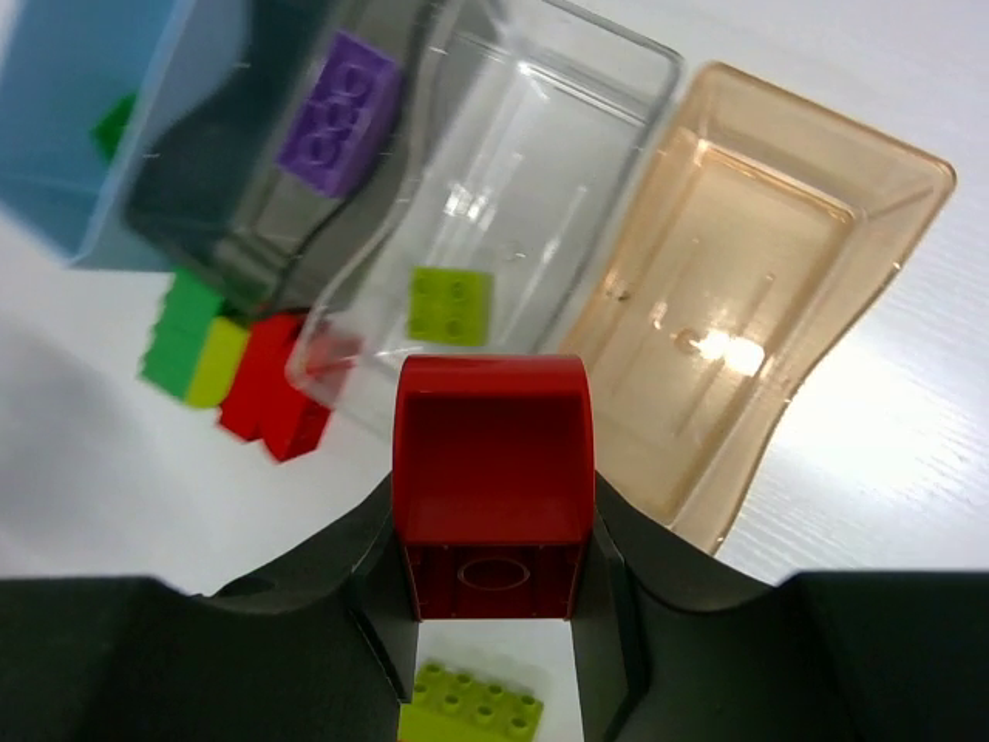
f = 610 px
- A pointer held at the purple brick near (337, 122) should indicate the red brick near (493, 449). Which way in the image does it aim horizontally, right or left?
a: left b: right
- b: right
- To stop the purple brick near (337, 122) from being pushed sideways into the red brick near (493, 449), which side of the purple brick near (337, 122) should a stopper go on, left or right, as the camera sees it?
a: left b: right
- b: right
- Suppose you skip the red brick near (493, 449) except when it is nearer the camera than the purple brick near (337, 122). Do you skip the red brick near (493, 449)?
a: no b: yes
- a: no
